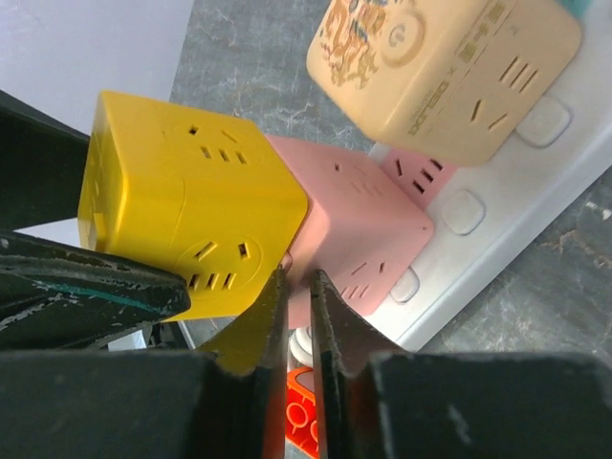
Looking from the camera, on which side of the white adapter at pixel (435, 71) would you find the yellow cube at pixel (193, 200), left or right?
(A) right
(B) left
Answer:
(B)
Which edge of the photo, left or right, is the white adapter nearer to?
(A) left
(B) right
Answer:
(B)
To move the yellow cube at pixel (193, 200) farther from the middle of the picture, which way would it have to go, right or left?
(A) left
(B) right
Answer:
(A)
